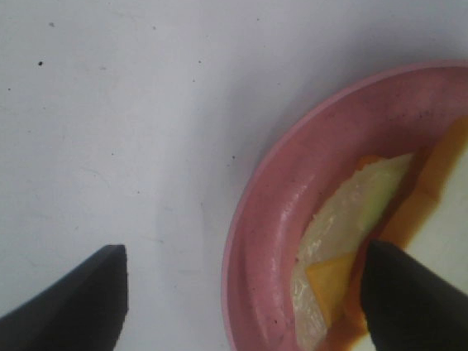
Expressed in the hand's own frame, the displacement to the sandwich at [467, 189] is 9.0 centimeters to the right, 0.4 centimeters up and 4.9 centimeters forward.
